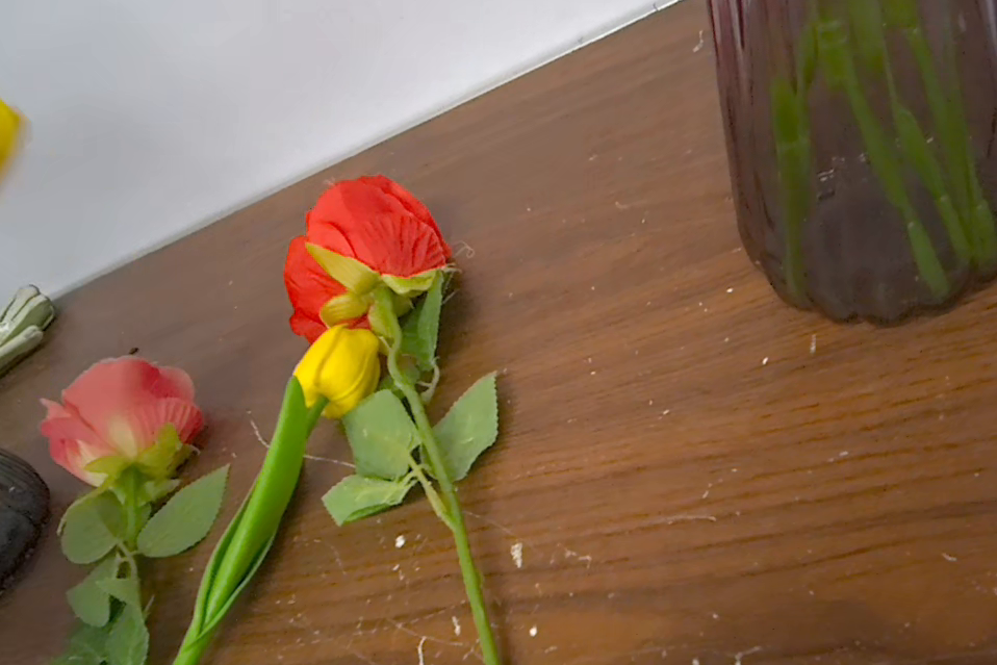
Operator: Is it the thin leafy rose stem at pixel (435, 477) or the pink rose that's farther from the camera? Format: JSON
Robot: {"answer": "pink rose"}
Operator: Before I do anything, I need to know how wide the yellow tulip at pixel (337, 373) is. (Unit: cm) Format: JSON
Robot: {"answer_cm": 4.4}
Operator: Check whether the pink rose measures more than 2.8 cm from side to side. Format: JSON
Robot: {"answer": true}
Operator: How far into the scene is the yellow tulip at pixel (337, 373), counting from the camera in cm? Format: JSON
Robot: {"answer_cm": 33.2}
